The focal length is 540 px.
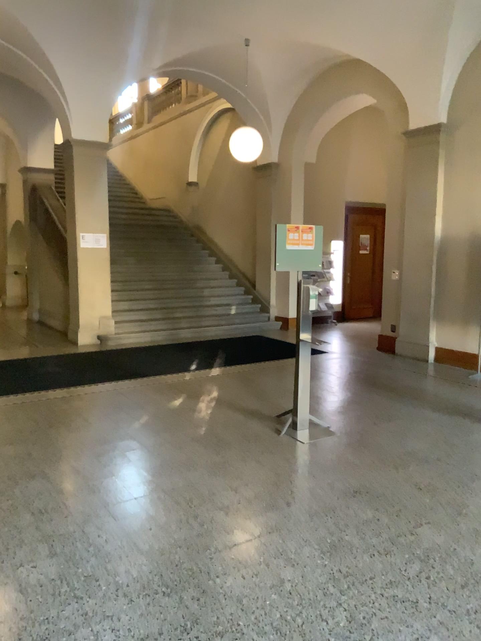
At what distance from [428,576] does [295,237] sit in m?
2.78

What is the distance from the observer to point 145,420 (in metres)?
4.91

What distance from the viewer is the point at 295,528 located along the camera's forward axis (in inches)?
120

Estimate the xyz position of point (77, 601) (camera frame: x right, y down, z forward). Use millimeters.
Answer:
(-724, 1287, 2395)

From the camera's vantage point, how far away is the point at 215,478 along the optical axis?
3699mm

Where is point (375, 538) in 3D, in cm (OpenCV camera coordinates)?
(75, 124, 296)

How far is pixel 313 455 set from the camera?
4.12 m

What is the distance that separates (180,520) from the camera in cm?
311

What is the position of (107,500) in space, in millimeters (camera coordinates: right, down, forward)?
(-821, 1168, 3336)

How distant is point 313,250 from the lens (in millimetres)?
4660

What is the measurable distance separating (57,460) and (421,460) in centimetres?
271

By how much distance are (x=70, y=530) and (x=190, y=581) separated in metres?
0.83

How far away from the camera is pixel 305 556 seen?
278 cm

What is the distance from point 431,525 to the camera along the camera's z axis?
3.09m

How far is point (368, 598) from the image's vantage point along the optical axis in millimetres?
2459
